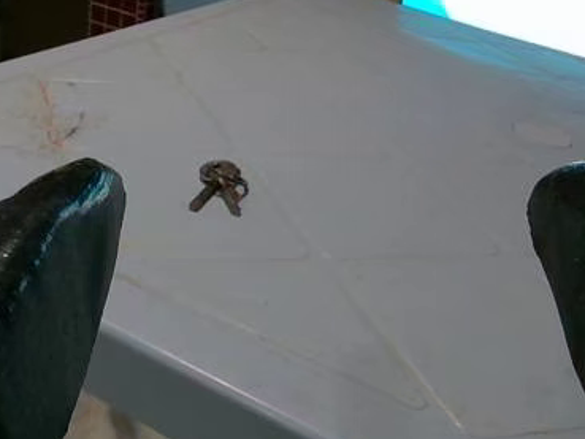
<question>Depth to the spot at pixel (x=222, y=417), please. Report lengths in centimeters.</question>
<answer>24.5 cm from the camera.</answer>
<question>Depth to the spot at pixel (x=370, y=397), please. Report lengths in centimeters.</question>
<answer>25.4 cm from the camera.</answer>
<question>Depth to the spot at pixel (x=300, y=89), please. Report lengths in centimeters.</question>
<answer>52.7 cm from the camera.</answer>
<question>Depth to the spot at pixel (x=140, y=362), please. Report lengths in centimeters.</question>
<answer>25.4 cm from the camera.</answer>
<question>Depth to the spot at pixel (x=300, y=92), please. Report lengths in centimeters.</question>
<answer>51.9 cm from the camera.</answer>
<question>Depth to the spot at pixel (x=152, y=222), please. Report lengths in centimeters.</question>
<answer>32.5 cm from the camera.</answer>
